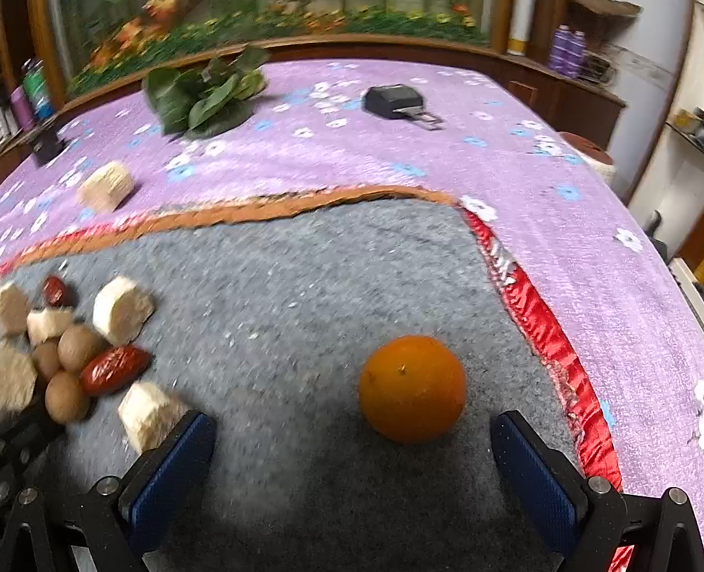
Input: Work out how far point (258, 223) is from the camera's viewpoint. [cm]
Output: 17.2 cm.
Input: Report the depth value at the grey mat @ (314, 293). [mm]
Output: 145 mm.
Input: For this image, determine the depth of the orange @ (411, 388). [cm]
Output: 8.9 cm.
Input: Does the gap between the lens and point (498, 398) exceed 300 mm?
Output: No.
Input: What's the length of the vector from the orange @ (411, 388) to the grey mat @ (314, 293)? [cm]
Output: 6.9 cm.
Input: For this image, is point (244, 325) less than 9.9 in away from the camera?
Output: Yes.
